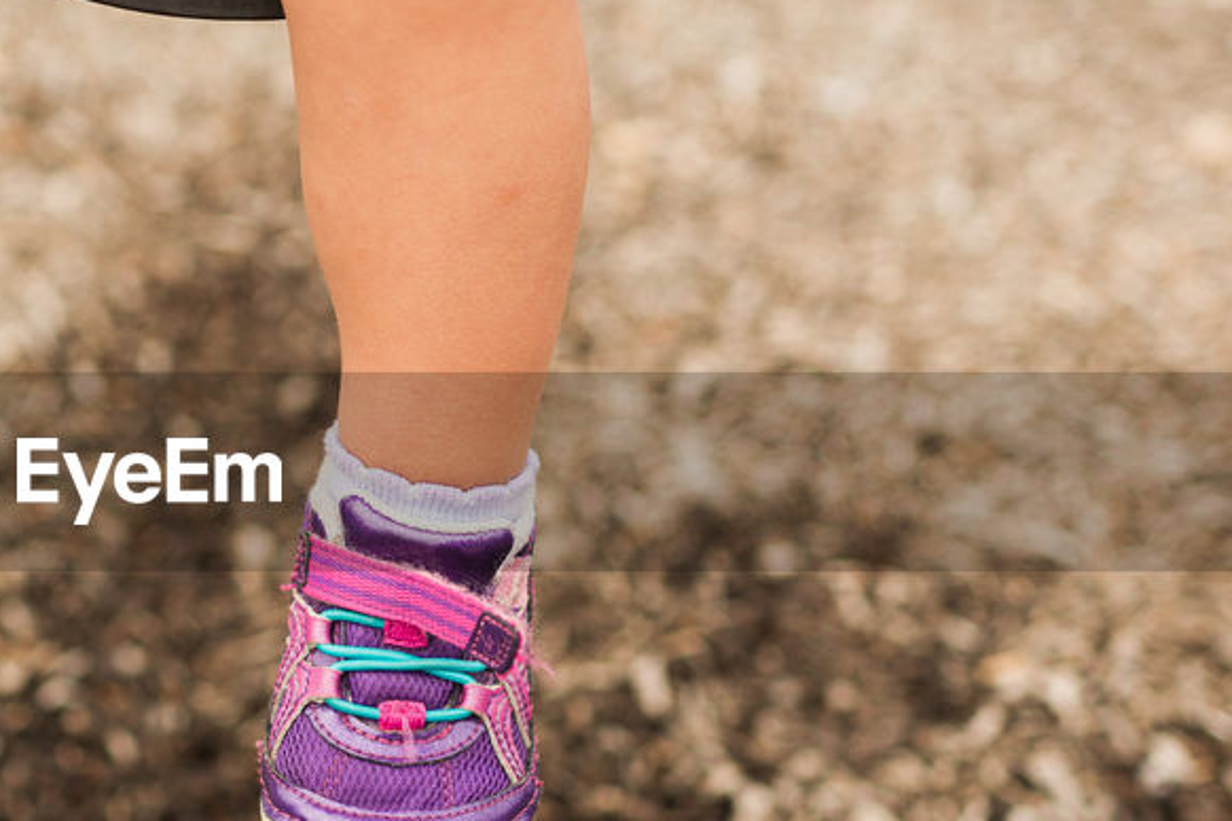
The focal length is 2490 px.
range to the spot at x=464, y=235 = 0.570 m
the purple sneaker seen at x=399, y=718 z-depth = 0.620 m
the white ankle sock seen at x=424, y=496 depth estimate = 0.606 m
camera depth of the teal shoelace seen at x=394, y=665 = 0.620 m
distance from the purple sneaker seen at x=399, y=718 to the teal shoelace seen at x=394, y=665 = 0.014 m
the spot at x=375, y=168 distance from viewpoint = 0.572 m
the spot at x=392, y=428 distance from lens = 0.598 m
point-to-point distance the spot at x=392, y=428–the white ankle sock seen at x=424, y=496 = 0.020 m
